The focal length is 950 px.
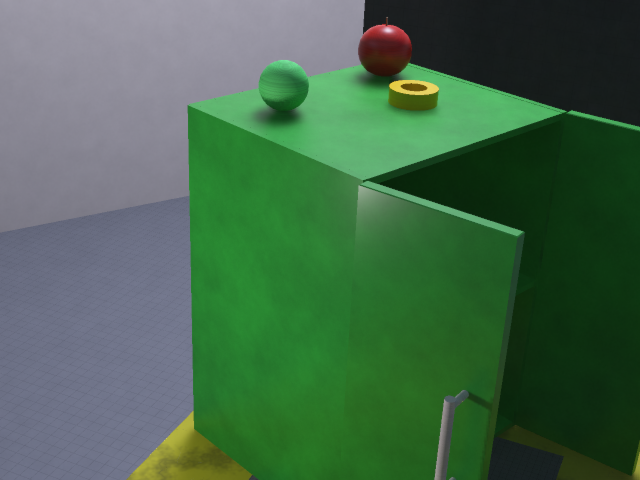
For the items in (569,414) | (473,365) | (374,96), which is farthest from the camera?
(569,414)

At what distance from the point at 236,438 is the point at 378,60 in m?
0.509

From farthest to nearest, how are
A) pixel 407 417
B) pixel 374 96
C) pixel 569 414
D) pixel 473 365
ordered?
pixel 569 414 > pixel 374 96 > pixel 407 417 > pixel 473 365

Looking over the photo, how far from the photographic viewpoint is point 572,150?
113.3 centimetres

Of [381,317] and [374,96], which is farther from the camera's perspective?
[374,96]

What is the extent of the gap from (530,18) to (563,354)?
570 millimetres

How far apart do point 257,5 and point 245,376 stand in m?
2.871

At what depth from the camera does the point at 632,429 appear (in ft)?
3.966

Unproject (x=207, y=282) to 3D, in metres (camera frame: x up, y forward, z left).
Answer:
(-0.052, 1.160, 0.137)

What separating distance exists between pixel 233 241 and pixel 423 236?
29.5cm

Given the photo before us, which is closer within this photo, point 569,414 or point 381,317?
point 381,317

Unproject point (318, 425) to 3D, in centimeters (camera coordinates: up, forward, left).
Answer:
(-20.9, 107.3, 0.2)

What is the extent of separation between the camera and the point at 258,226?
1.051m

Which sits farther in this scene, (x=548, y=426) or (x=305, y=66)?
(x=305, y=66)

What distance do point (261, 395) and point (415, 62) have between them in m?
0.720

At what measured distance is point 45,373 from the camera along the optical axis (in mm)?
2790

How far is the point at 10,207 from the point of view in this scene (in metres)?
3.585

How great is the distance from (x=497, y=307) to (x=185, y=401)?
1966mm

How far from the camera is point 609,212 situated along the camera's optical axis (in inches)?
44.49

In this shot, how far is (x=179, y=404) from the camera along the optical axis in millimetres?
2683

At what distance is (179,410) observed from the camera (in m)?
2.658

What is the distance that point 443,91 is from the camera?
117.7 centimetres

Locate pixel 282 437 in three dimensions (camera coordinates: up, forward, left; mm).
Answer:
(-235, 1134, 45)
